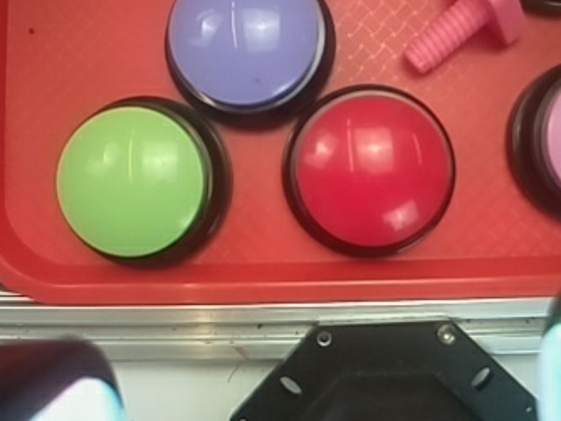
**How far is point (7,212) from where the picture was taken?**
Roughly 12.5 inches from the viewpoint.

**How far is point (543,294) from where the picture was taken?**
Roughly 10.8 inches from the viewpoint.

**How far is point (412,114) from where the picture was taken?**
Roughly 10.4 inches from the viewpoint.

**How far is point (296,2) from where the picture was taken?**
Roughly 10.3 inches from the viewpoint.

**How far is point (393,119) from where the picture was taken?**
Roughly 10.3 inches from the viewpoint.

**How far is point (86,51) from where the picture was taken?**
Roughly 12.1 inches from the viewpoint.

